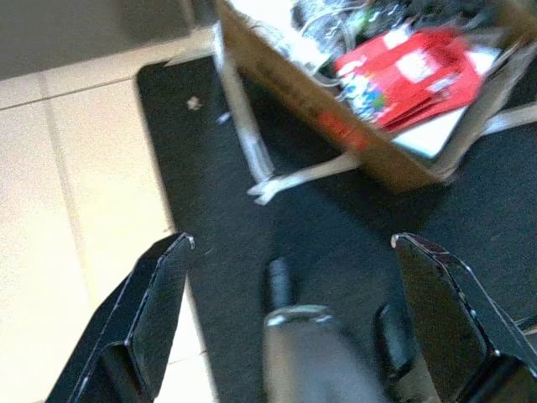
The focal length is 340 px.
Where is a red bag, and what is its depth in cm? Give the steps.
Location: (399, 86)
Edges: (347, 99), (465, 55)
Apparent size = √((465 - 347)² + (99 - 55)²) = 126 px
True size ≈ 20.1 cm
Distance = focal length × true size / apparent size = 340 × 20.1 / 126 = 54.2 cm
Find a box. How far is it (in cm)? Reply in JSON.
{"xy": [346, 128], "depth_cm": 58.4}
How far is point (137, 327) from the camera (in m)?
0.07
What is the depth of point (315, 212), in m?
0.65
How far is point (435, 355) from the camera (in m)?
0.08
